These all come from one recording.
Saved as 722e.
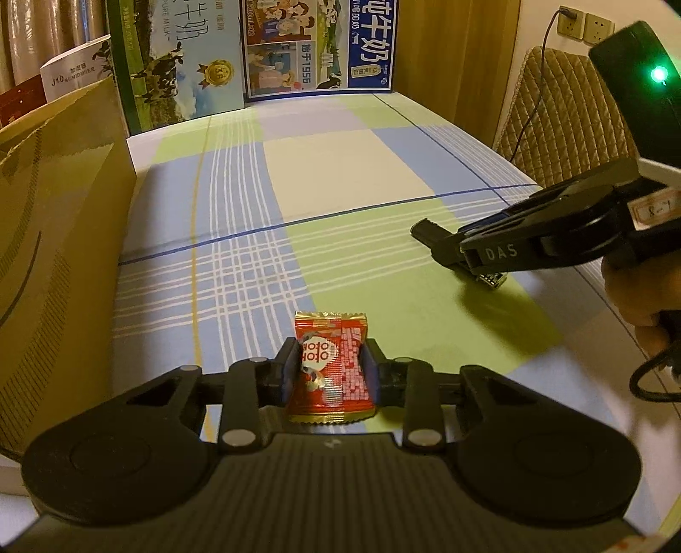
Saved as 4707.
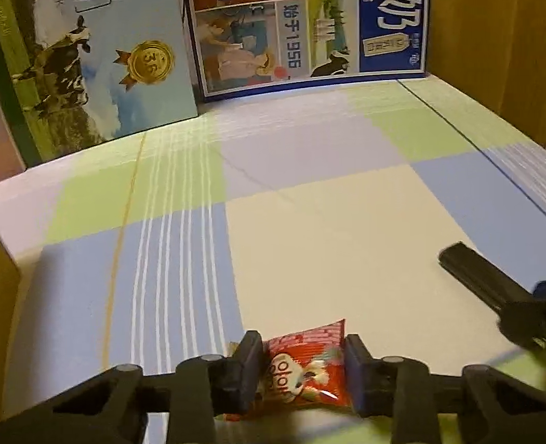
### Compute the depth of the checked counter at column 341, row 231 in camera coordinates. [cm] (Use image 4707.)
23.9 centimeters

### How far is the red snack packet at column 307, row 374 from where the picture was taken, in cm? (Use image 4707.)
13.9 centimeters

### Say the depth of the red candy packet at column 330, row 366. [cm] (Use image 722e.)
14.6 centimeters

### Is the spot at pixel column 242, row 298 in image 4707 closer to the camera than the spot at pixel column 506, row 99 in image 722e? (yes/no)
yes

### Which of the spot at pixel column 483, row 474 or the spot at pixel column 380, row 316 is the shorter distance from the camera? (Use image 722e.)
the spot at pixel column 483, row 474

